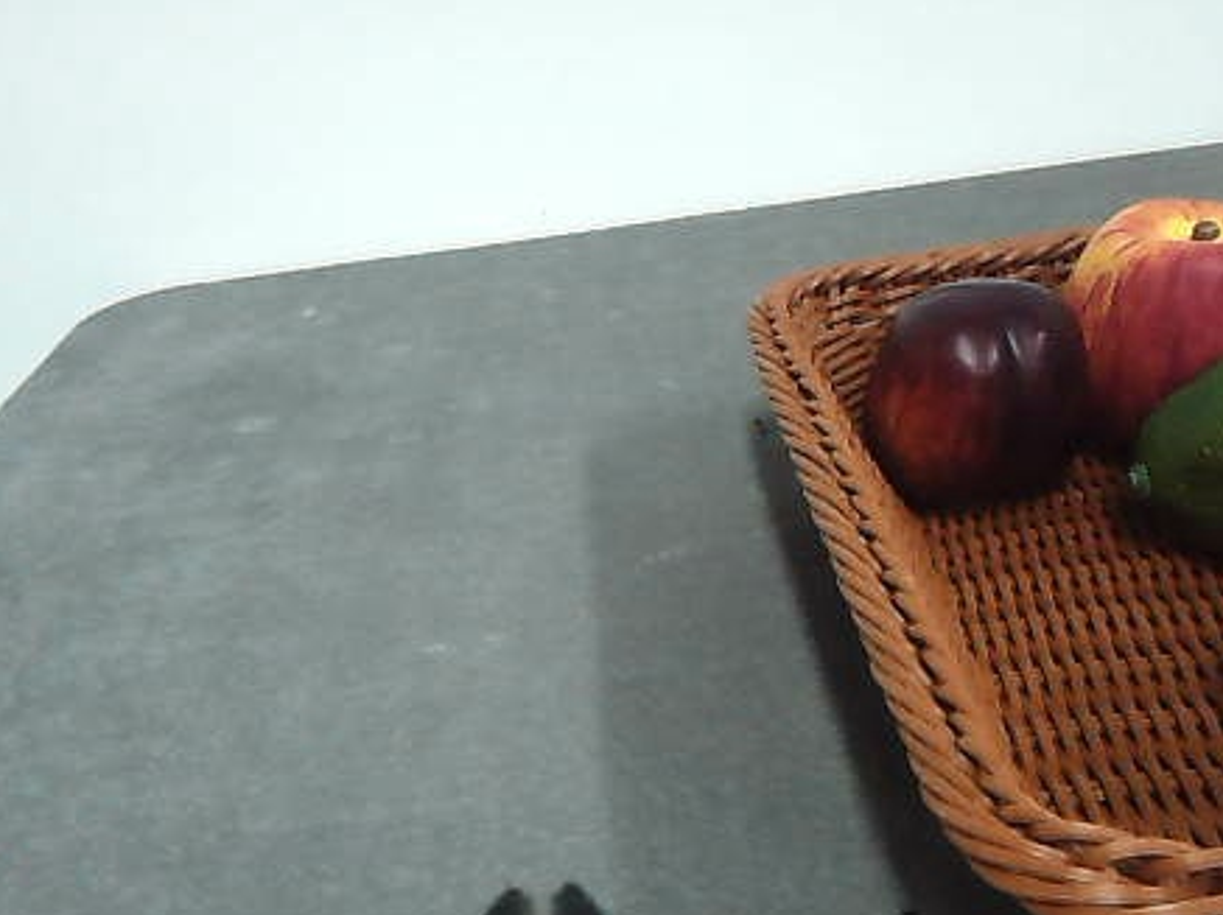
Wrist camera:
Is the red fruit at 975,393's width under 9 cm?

yes

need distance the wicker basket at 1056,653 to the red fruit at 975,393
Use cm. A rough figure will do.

approximately 8 cm

